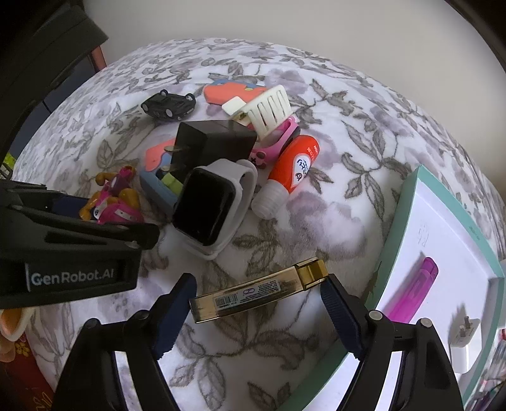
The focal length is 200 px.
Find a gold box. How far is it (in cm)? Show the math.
Location: (259, 289)
Opposite edges: (255, 279), (264, 305)
Apparent size = √((264 − 255)² + (305 − 279)²) = 28 px
True size ≈ 1.5 cm
Distance from the camera = focal length × true size ÷ apparent size = 200 × 1.5 ÷ 28 = 10.7 cm
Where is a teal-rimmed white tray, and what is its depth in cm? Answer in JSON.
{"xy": [408, 221], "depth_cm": 10.3}
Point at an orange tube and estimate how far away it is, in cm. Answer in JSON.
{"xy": [294, 168], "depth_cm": 13.0}
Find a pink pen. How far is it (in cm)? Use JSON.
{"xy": [414, 287], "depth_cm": 10.6}
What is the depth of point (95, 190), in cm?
15.0
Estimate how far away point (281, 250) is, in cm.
13.0
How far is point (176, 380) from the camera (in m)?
0.093
